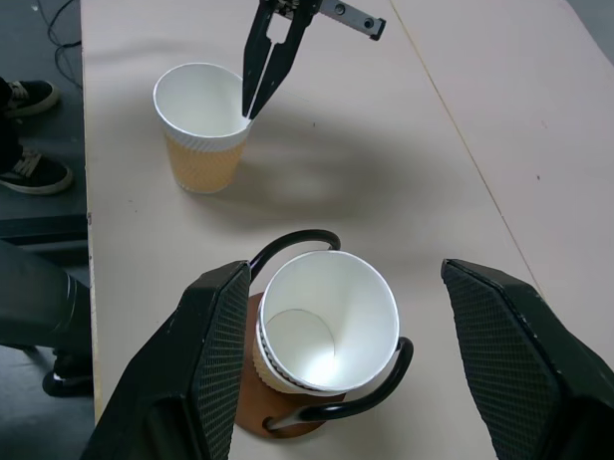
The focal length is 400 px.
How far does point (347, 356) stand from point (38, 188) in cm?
106.9

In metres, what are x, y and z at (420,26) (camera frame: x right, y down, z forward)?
(0.162, -0.292, 0.562)

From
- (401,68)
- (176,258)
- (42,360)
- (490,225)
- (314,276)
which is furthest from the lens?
(42,360)

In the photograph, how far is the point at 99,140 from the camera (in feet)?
1.12

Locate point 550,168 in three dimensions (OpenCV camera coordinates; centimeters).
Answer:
(30.5, -7.7, 49.1)

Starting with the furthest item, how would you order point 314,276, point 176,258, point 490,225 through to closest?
point 490,225
point 176,258
point 314,276

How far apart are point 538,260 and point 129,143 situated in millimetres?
421

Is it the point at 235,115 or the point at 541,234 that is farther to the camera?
the point at 541,234

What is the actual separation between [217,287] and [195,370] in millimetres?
21

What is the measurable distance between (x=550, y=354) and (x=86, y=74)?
0.43m

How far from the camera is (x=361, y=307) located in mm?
243

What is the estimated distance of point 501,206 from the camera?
0.43 metres

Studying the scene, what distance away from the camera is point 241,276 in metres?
0.09

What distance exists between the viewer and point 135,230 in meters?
0.31

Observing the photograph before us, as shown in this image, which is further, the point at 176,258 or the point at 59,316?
the point at 59,316

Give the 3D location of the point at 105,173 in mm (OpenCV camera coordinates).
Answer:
(-169, -47, 328)

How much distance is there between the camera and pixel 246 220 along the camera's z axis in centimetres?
34.2

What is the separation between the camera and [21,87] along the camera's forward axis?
3.568 feet

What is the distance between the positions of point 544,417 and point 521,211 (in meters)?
0.43

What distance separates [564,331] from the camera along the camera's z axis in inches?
2.67

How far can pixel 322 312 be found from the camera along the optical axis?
292 mm

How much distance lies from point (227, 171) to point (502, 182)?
0.32m
